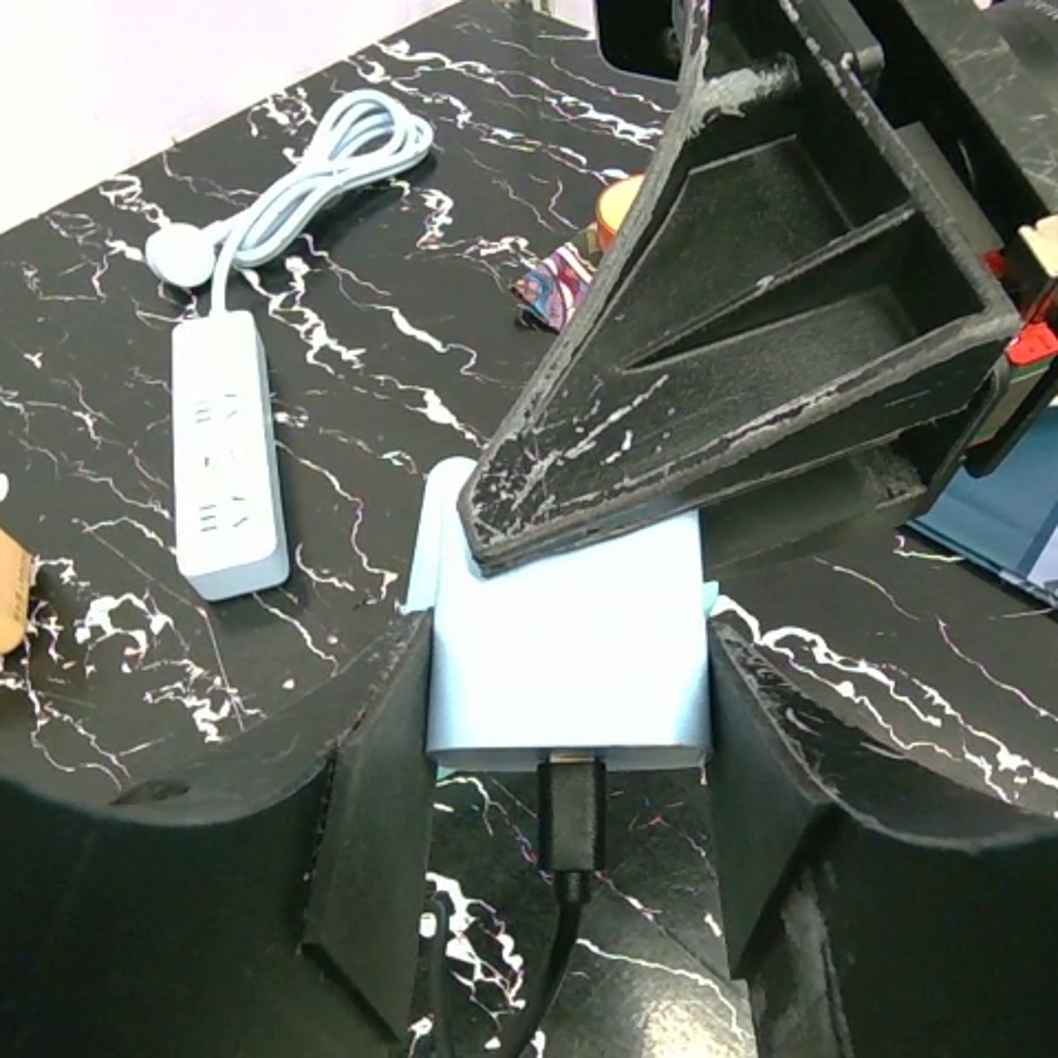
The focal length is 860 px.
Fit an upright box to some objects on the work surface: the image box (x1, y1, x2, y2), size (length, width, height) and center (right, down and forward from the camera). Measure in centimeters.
1. white power strip: [172, 311, 291, 602]; [17.0, 4.8, 2.9]; [-14.9, -3.9, 44.6] cm

